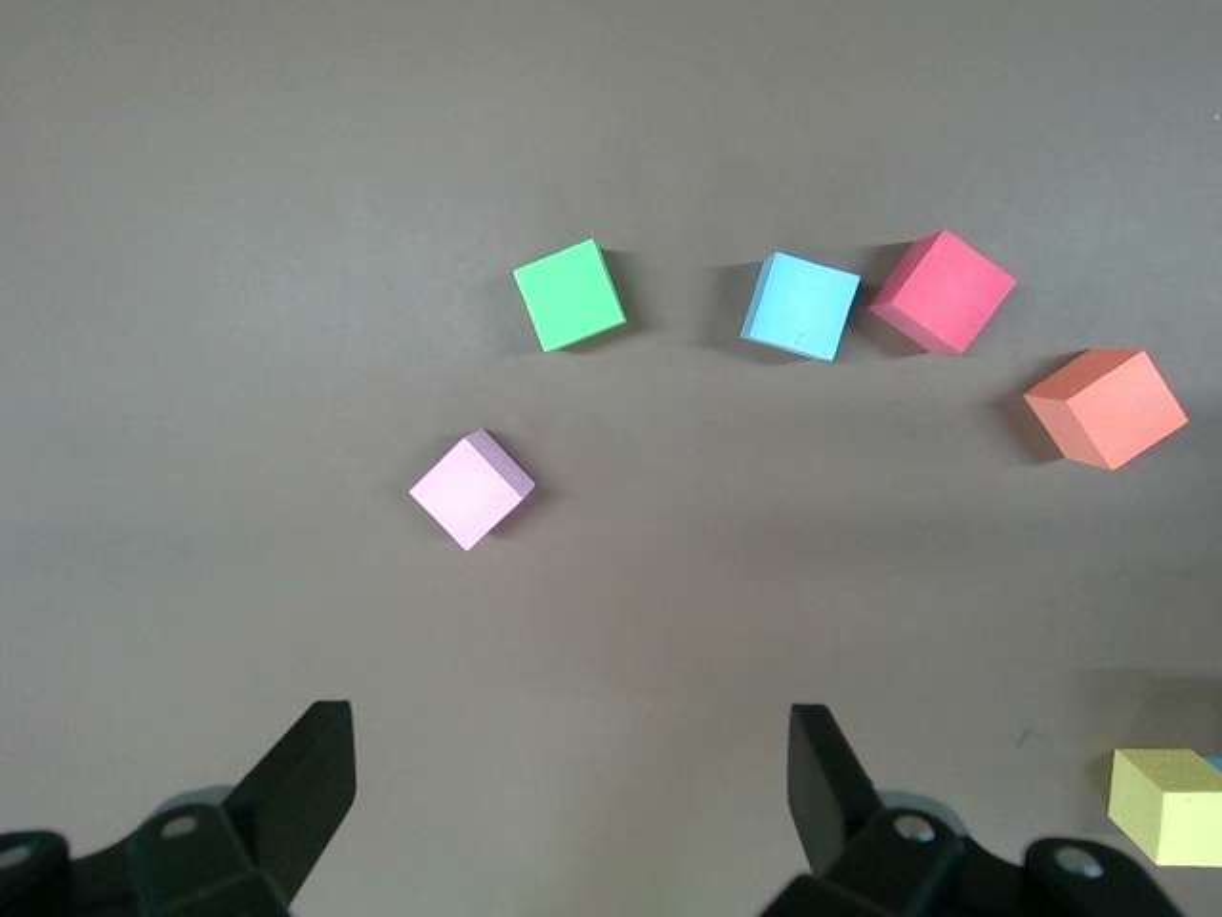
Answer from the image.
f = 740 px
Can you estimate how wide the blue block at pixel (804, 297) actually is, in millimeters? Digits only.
65
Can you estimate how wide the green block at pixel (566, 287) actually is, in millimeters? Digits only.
60
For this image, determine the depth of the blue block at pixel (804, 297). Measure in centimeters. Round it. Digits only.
51
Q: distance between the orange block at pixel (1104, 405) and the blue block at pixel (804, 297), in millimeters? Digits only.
220
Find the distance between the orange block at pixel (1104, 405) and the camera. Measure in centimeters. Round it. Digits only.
50
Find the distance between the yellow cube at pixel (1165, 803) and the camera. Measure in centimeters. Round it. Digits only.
55
